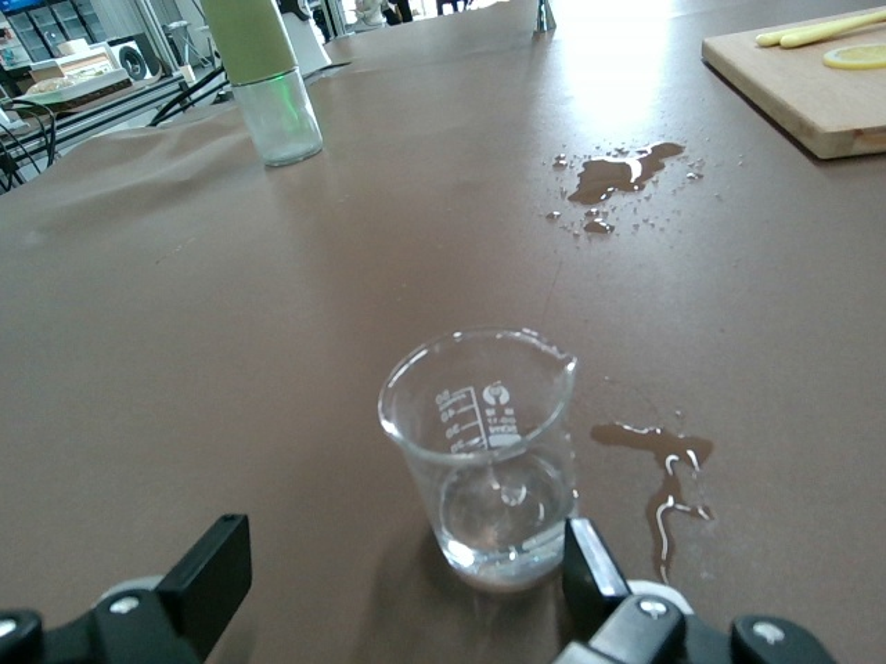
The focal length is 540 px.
Gripper-view vertical move to the spill @ [672, 448]	up
the wooden cutting board @ [832, 109] separation from fingertips	14.6 inches
the spill @ [672, 448] depth along approach from the fingertips	0.6 inches
the spill @ [672, 448] lateral displacement from the fingertips	3.4 inches to the right
forward gap from the fingertips along the tool axis to the cup @ [475, 401]	1.5 inches
